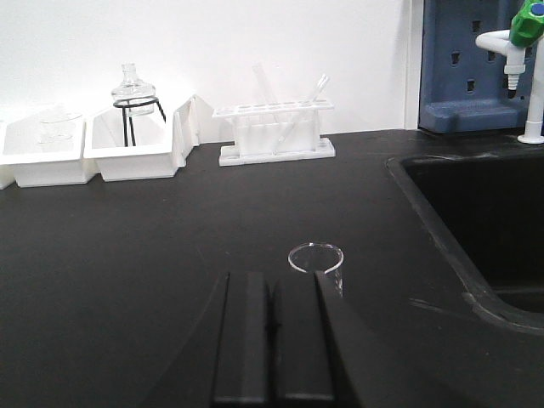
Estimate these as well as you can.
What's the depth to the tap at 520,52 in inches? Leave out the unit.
21.7
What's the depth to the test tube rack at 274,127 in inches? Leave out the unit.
30.8
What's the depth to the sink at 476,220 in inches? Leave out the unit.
29.4
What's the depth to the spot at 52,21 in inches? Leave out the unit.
33.3
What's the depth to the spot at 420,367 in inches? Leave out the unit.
11.9
